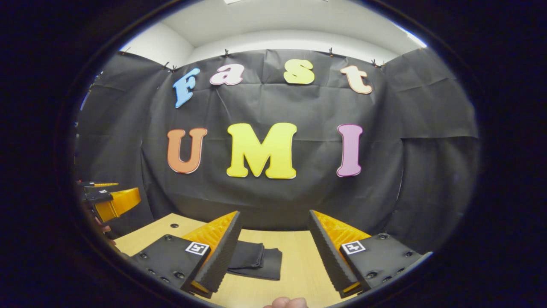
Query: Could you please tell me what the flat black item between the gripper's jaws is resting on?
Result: The flat black item is resting on a light wooden table.
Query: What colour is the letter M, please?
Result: The letter M is yellow.
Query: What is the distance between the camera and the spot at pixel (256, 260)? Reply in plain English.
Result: I'd estimate 387 mm.
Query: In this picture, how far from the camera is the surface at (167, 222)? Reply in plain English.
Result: Roughly 589 mm.
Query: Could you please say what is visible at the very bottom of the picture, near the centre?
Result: A person's fingertips
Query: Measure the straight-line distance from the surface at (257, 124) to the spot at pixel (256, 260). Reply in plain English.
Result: Looks like 744 mm.
